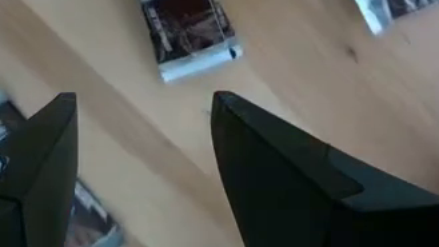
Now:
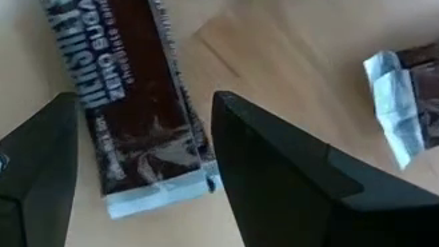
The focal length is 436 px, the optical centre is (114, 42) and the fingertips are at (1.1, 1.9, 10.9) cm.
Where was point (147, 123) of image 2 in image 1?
[184, 10]
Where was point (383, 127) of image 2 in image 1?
[359, 5]
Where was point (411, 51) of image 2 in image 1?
out of view
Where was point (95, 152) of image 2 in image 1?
[150, 35]
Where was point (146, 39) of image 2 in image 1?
out of view
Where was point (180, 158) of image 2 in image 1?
[209, 34]
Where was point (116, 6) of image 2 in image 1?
out of view
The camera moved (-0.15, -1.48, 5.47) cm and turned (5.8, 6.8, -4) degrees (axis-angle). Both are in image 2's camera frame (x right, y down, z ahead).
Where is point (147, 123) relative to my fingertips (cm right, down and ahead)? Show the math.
Same point in image 1: (184, 10)
Lens distortion: small
With the camera's turn undone = (184, 10) rotated by (-5.8, -6.8, 4) degrees = (132, 57)
Parallax in y = 57 − 123 = -66 px
Pixels from centre = 57 − 42 = 15 px
Depth = (focal length × move down − pixels from centre × move ahead) / parallax = (436 × (-1.48) − 15 × 5.47) / (-66) = (-645.28 − 82.05) / (-66) = -727.33 / (-66) = 11.0 cm
Right of the camera = (x − centre x) × depth / focal length = (147 − 114) × 11.0 / 436 = 0.8 cm
Down from the camera = (y − centre y) × depth / focal length = (123 − 42) × 11.0 / 436 = 2.0 cm
From the fingertips = (right, down, depth) − fingertips = (0.8, 2.0, 11.0) − (1.1, 1.9, 10.9) = (-0.3, 0.1, 0.1) cm
Would closing now pinch that exact spot? yes
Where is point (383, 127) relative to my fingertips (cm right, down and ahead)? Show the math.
Same point in image 1: (359, 5)
Lens distortion: small
With the camera's turn undone = (359, 5) rotated by (-5.8, -6.8, 4) degrees = (295, 65)
Parallax in x = 295 − 383 = -88 px
Pixels from centre = 295 − 114 = 181 px
Depth = (focal length × move right − pixels from centre × move ahead) / parallax = (436 × (-0.15) − 181 × 5.47) / (-88) = (-65.4 − 990.07) / (-88) = -1055.47 / (-88) = 12.0 cm
Right of the camera = (x − centre x) × depth / focal length = (383 − 114) × 12.0 / 436 = 7.4 cm
Down from the camera = (y − centre y) × depth / focal length = (127 − 42) × 12.0 / 436 = 2.3 cm
From the fingertips = (right, down, depth) − fingertips = (7.4, 2.3, 12.0) − (1.1, 1.9, 10.9) = (6.3, 0.4, 1.1) cm
Would closing now pinch that exact spot? no
